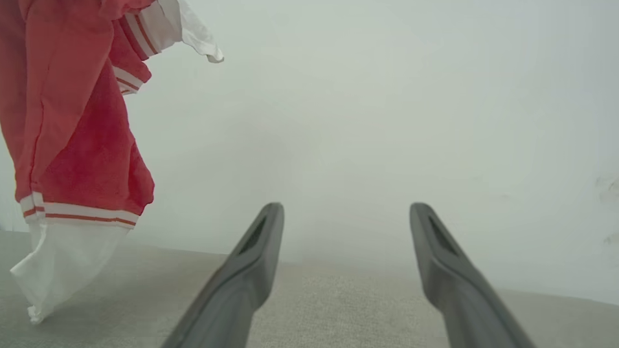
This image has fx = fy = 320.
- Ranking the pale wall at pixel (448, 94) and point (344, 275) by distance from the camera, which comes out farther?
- the pale wall at pixel (448, 94)
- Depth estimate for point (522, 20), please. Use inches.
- approximately 17.3 inches
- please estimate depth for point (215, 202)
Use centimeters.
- approximately 65.4 centimeters
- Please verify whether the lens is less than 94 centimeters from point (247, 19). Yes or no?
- yes
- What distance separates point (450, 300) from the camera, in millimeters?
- approximately 72 millimeters
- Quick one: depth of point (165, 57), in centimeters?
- approximately 60.7 centimeters
